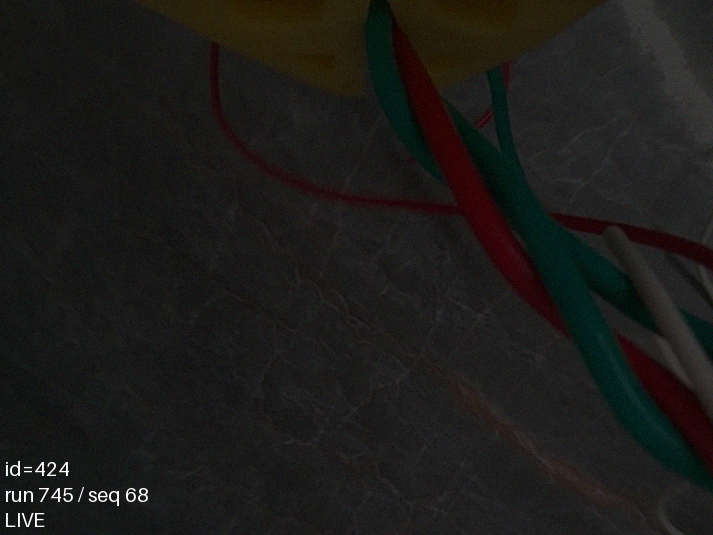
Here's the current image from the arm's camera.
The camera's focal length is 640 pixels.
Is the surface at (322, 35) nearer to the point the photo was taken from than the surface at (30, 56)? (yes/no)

Yes.

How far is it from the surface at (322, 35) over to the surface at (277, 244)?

Around 10.2cm.

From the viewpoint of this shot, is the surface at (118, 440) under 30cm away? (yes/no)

Yes.

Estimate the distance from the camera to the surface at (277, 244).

Looks like 17.3cm.

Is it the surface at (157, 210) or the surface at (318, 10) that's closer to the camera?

The surface at (318, 10) is the nearer one.

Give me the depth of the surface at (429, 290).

Estimated at 16.9cm.

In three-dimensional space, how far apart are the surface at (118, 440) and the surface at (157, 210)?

That's roughly 6.5cm.

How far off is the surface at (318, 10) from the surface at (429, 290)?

The distance is about 10.6cm.

